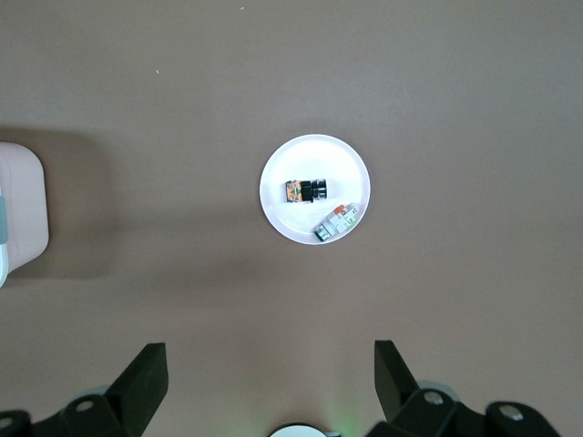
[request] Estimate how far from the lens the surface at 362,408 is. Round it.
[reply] Maybe 69 centimetres.
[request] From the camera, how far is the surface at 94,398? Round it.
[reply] Approximately 11 centimetres.
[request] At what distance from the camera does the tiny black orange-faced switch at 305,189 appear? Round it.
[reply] Roughly 58 centimetres from the viewpoint.
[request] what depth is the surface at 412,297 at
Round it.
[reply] Somewhere near 65 centimetres.
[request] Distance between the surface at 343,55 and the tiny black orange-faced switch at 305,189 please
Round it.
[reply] Just about 22 centimetres.
